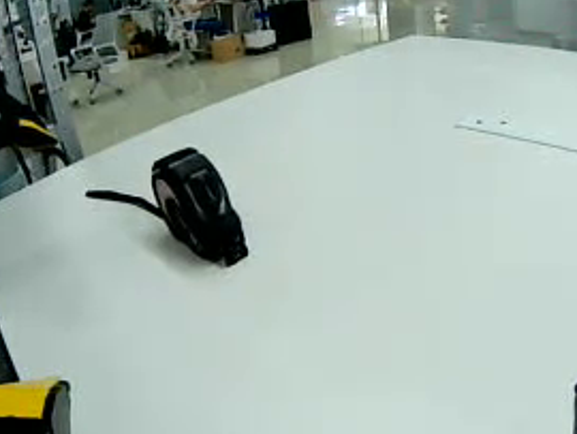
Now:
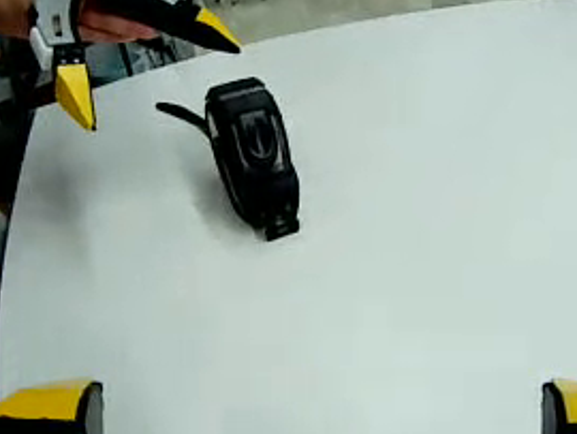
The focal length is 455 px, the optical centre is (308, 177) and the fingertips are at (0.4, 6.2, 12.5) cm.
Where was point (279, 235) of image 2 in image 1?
[235, 261]
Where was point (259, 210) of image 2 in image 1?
[217, 246]
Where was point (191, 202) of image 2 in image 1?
[150, 255]
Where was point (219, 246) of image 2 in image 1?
[189, 280]
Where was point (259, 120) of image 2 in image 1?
[206, 176]
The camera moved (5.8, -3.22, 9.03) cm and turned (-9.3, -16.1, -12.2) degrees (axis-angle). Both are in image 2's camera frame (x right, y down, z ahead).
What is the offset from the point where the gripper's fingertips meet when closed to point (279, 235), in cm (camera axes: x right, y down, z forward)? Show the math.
Same point in image 1: (235, 261)
Lens distortion: small
Without the rotation = (235, 261) rotated by (9.3, 16.1, 12.2) degrees = (355, 183)
Disparity in x = 355 - 279 = 76 px
Pixels from centre = 355 - 308 = 47 px
Depth = (focal length * move right - pixels from centre * move ahead) / disparity = (455 * 5.8 - 47 * 9.03) / 76 = (2639 - 424.41) / 76 = 2214.59 / 76 = 29.1 cm
Right of the camera = (x - centre x) * depth / focal length = (279 - 308) * 29.1 / 455 = -1.9 cm
Down from the camera = (y - centre y) * depth / focal length = (235 - 177) * 29.1 / 455 = 3.7 cm
Offset = (right, down, depth) - fingertips = (-1.9, 3.7, 29.1) - (0.4, 6.2, 12.5) = (-2.3, -2.5, 16.6) cm
Between the fingers? no
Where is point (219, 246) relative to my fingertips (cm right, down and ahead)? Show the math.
Same point in image 1: (189, 280)
Lens distortion: small
Without the rotation = (189, 280) rotated by (9.3, 16.1, 12.2) degrees = (310, 190)
Disparity in x = 310 - 219 = 91 px
Pixels from centre = 310 - 308 = 2 px
Depth = (focal length * move right - pixels from centre * move ahead) / disparity = (455 * 5.8 - 2 * 9.03) / 91 = (2639 - 18.06) / 91 = 2620.94 / 91 = 28.8 cm
Right of the camera: about -5.8 cm
Down from the camera: about 4.5 cm
Offset = (right, down, depth) - fingertips = (-5.8, 4.5, 28.8) - (0.4, 6.2, 12.5) = (-6.2, -1.7, 16.3) cm
Between the fingers? no
